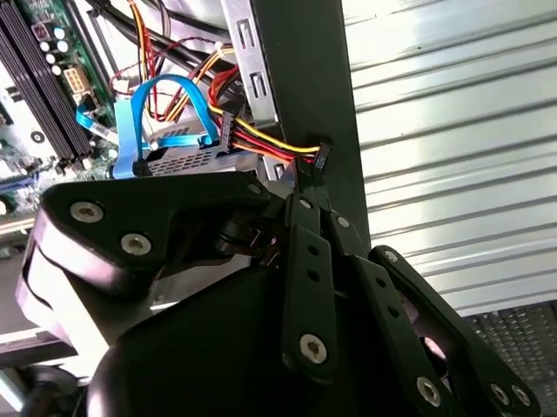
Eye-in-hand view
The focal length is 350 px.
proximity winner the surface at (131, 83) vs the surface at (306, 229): surface at (306, 229)
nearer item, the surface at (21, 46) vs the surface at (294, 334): surface at (294, 334)
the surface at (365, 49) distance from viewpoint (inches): 12
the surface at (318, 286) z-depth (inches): 3
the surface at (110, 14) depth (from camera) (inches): 9
